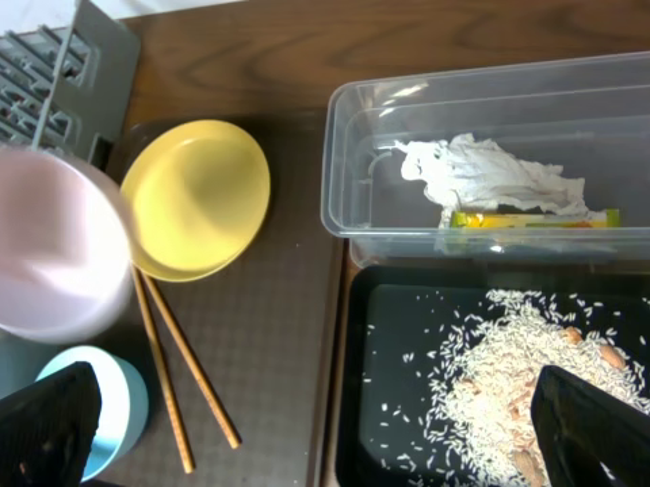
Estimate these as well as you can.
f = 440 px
Camera distance of the plate at <195, 187>? (Unit: cm)

49.4 centimetres

How far apart sideways are the gripper tips and the plate at <195, 187>, and in what direction? (Unit: cm)

left by 13.1 centimetres

